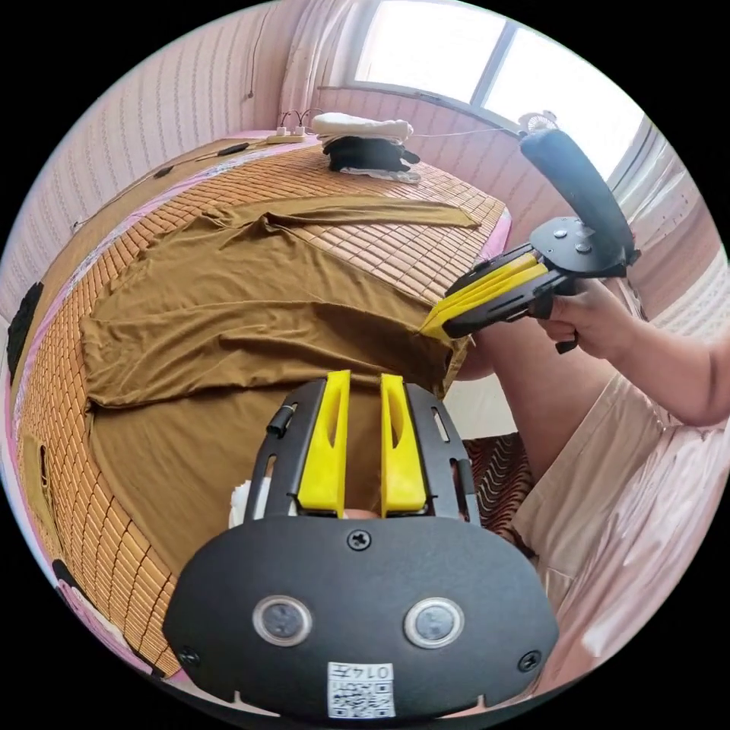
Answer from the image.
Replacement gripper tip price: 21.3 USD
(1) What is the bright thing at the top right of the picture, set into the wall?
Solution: It is a window with daylight coming through it.
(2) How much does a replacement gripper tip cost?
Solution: 21.3 USD
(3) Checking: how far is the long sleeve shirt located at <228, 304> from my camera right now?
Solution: about 0.243 m
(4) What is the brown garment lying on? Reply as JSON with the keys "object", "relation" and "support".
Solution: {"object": "brown garment", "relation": "on", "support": "bamboo mat"}
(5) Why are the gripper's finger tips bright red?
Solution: They aren't red; the gripper's finger tips are yellow.
